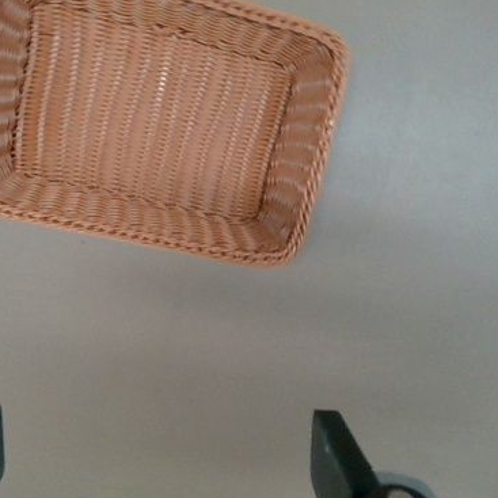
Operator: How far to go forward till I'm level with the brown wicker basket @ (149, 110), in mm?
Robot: 399 mm
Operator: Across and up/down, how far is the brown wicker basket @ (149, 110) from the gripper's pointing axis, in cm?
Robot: Left 3.4 cm; up 16.2 cm
